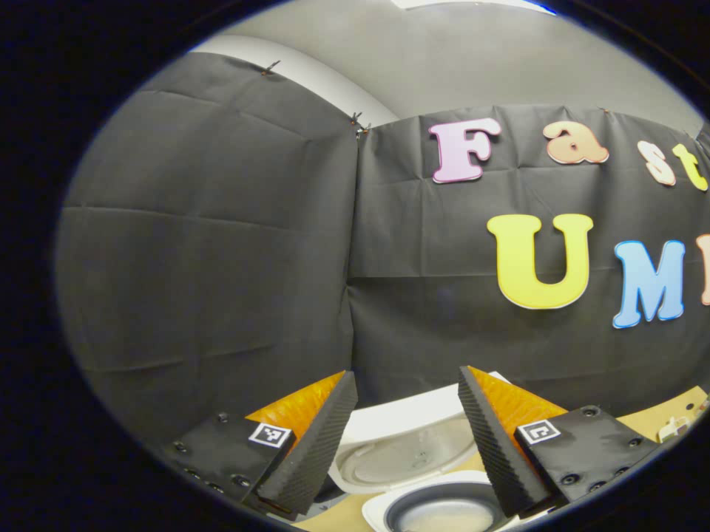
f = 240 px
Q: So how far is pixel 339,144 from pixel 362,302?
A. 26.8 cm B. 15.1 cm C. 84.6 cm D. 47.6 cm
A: C.
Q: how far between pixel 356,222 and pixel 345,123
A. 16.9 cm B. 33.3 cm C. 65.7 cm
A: C.
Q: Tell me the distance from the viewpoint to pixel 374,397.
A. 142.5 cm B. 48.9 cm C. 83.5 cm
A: C.
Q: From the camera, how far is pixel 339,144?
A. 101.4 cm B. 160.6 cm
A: A.
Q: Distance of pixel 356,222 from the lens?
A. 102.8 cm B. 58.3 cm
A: A.
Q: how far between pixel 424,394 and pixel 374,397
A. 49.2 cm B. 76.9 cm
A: B.
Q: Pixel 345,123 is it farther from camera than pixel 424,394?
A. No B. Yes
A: B.
